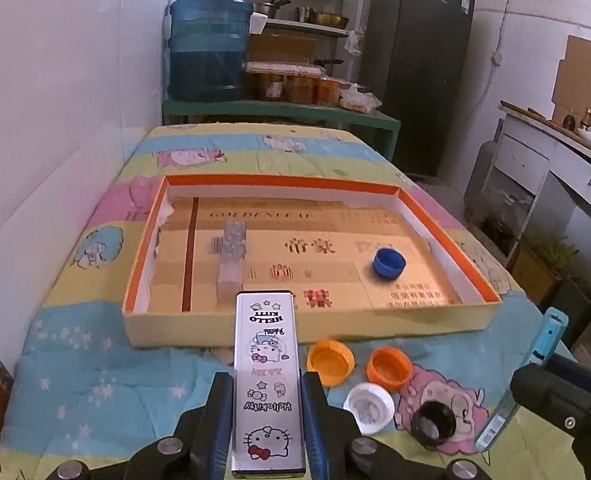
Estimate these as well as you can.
Pixel (408, 212) is it farther from camera than pixel (445, 45)?
no
Seen from the camera, which is farther off, pixel (242, 282) or pixel (340, 54)?
pixel (340, 54)
Determine the distance from pixel (106, 460) to pixel (408, 212). Give it in centimeters.
40 centimeters
